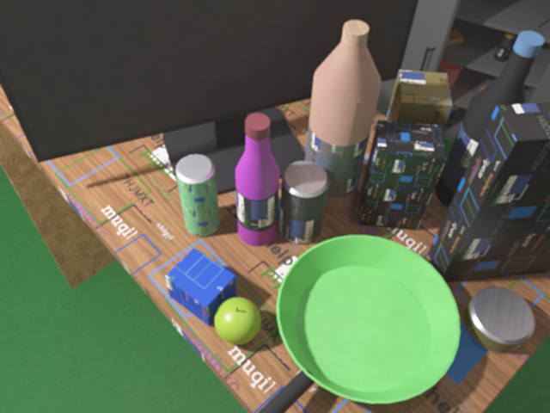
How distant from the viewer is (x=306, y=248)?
0.821 metres

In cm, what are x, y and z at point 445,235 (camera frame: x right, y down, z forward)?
(23.7, 4.0, 75.1)

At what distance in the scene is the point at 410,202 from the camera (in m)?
0.793

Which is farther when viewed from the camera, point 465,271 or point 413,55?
point 413,55

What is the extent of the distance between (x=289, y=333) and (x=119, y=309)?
3.957ft

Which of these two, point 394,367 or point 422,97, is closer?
point 394,367

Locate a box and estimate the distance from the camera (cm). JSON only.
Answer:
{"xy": [400, 174], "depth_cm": 74.6}

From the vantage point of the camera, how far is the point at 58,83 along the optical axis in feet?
2.329

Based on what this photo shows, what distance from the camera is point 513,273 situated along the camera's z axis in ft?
2.600

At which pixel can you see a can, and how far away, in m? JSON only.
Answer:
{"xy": [198, 194], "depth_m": 0.744}

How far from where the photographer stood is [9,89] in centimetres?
69.1

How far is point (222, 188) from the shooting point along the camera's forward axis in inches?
34.41

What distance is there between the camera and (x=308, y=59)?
2.732 ft

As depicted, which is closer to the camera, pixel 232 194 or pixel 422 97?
pixel 422 97

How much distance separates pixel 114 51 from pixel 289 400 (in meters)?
0.489

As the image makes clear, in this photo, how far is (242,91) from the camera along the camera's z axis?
83.4cm

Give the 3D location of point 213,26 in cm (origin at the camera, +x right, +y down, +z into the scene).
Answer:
(-8.3, -24.2, 72.7)

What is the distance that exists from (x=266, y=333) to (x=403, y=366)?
185 millimetres

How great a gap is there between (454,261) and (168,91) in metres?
0.470
